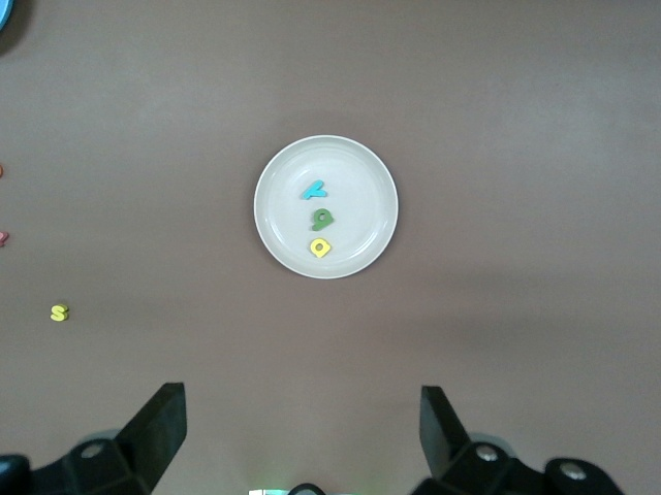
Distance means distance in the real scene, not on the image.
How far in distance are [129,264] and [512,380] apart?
61.4 centimetres

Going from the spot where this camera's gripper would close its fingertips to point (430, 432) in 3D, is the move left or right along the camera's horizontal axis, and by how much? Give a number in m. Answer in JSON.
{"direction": "right", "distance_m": 0.043}

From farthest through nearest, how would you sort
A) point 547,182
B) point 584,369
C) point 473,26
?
point 584,369
point 547,182
point 473,26

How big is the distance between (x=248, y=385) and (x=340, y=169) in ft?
1.190

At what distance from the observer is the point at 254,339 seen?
2.012 feet

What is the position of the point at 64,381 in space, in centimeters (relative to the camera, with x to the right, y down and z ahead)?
(-42.6, 21.0, 62.7)

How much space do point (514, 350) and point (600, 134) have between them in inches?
13.26

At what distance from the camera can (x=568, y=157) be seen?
1.840 ft

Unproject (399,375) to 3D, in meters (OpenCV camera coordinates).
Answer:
(0.104, 0.199, 0.625)

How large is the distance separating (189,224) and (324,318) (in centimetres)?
24.3

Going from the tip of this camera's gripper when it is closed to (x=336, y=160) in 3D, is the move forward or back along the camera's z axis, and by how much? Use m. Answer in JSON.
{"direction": "forward", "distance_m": 0.390}

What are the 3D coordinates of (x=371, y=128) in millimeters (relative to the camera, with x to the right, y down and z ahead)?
(53, -168, 553)

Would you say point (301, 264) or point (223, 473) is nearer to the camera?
point (301, 264)

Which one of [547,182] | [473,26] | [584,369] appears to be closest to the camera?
[473,26]

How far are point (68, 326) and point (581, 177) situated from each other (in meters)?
0.795

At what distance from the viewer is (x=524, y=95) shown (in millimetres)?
545

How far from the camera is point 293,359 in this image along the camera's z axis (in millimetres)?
620

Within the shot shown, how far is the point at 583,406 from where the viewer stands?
634 mm

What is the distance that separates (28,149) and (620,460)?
103.1 cm

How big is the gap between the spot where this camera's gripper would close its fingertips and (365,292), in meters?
0.439

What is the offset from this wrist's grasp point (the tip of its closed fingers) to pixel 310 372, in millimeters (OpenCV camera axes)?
(-25, 134, 460)

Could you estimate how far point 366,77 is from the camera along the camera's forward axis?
1.773 feet

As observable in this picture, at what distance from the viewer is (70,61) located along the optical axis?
21.10 inches

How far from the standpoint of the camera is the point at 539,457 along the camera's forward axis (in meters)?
0.652

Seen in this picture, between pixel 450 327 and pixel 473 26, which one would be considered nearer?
pixel 473 26

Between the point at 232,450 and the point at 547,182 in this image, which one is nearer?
the point at 547,182

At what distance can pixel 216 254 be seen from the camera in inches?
23.13
